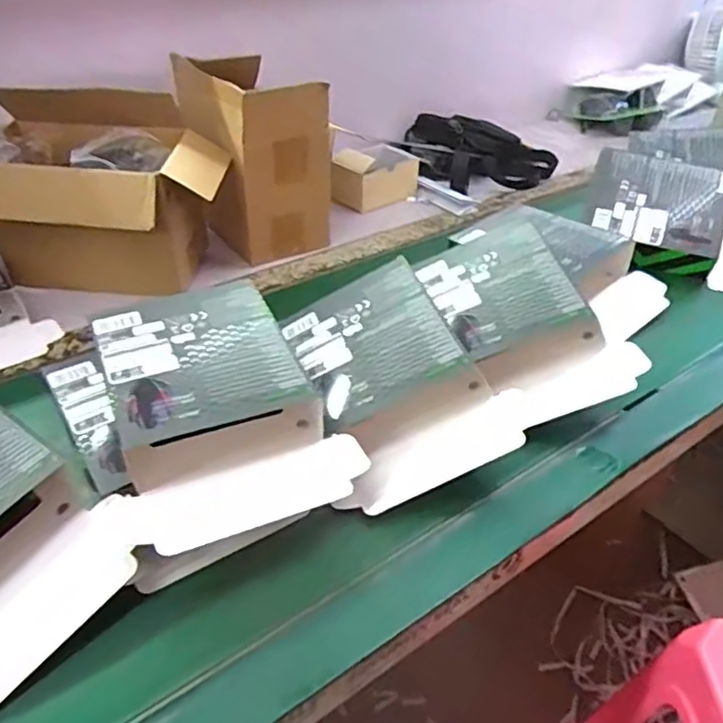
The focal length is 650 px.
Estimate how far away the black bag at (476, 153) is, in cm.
115.2
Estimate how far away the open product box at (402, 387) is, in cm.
64.0
